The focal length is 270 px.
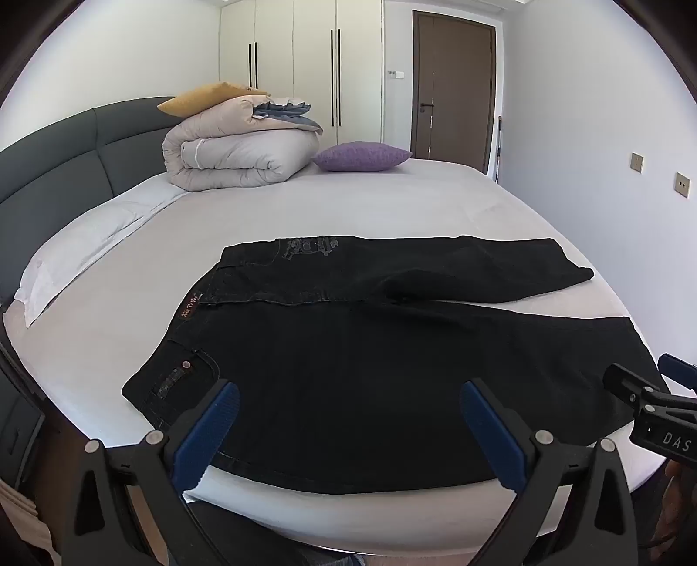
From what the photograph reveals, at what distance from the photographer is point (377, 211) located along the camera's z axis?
0.67 meters

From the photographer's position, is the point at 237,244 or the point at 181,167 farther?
the point at 181,167

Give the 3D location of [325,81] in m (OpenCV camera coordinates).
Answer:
(-0.202, -1.918, 1.708)

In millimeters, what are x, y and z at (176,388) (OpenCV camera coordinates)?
(-212, 107, 265)

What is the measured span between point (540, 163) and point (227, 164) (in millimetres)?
2226

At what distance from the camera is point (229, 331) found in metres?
0.34

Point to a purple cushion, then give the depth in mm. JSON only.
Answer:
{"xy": [362, 157], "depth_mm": 977}

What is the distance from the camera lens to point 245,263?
1.567 feet

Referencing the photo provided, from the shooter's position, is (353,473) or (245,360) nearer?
(353,473)

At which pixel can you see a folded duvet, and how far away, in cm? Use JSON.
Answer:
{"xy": [235, 153], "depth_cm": 85.5}

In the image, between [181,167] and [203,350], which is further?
[181,167]

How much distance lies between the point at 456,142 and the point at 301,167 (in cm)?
215.0

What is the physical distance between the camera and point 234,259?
49.0 centimetres

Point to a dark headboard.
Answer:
(65, 161)

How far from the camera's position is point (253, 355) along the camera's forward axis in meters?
0.31

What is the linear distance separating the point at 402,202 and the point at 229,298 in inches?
22.00

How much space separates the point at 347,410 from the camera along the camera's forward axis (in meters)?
0.25

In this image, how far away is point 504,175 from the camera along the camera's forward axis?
2.18m

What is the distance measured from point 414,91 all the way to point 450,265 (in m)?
2.67

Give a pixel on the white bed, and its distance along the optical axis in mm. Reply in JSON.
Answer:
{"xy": [305, 209], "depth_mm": 694}

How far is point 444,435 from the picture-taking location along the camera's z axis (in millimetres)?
224
